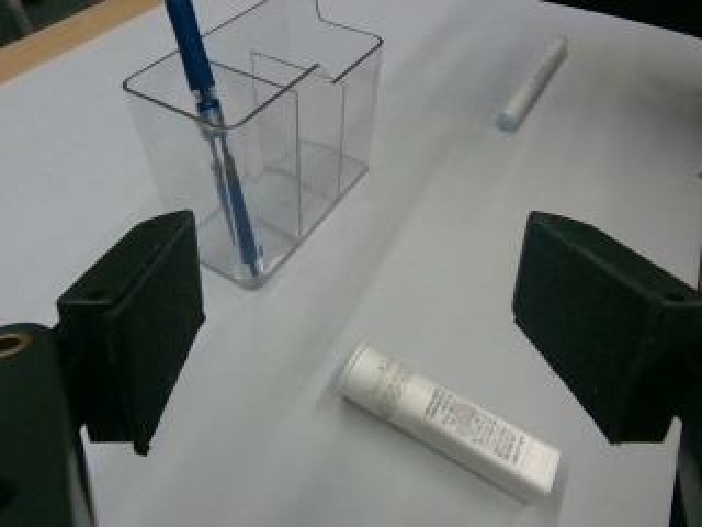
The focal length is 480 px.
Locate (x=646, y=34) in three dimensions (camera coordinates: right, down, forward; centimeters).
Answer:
(27.9, -21.8, 46.4)

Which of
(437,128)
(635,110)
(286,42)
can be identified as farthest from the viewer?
(635,110)

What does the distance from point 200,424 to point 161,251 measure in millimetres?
142

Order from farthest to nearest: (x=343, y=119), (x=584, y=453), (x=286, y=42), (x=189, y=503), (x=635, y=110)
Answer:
(x=635, y=110)
(x=286, y=42)
(x=343, y=119)
(x=584, y=453)
(x=189, y=503)

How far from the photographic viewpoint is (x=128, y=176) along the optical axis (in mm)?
305

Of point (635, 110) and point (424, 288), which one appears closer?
point (424, 288)

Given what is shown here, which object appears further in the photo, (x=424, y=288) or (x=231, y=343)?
(x=424, y=288)

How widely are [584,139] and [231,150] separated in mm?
280

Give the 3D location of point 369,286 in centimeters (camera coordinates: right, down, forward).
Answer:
(1.0, 1.2, 25.9)

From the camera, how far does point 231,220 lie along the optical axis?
21.5cm

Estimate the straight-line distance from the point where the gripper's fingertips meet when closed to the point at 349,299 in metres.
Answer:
0.14

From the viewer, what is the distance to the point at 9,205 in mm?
284

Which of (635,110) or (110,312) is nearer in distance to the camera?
(110,312)

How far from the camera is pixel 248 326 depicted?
0.784 feet

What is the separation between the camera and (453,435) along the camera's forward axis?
18.9 cm

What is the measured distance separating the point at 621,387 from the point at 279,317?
0.18m

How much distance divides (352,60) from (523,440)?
0.689 ft

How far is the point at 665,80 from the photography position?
413 mm

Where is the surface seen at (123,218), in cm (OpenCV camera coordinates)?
(-13.9, -2.8, 28.1)

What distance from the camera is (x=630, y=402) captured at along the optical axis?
3.12 inches

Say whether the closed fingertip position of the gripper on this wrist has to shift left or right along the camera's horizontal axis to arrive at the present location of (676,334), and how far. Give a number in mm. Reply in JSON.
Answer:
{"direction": "right", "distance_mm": 45}

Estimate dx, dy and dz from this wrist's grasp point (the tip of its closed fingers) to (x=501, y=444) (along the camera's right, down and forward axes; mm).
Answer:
(54, 63, 74)

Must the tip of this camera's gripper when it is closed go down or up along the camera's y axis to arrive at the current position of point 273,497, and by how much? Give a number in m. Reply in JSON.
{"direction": "down", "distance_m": 0.087}

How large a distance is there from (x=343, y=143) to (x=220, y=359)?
5.19 inches

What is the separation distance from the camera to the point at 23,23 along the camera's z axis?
1.42 m

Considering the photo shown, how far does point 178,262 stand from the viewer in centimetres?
9.5

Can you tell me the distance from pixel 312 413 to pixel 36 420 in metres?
0.17
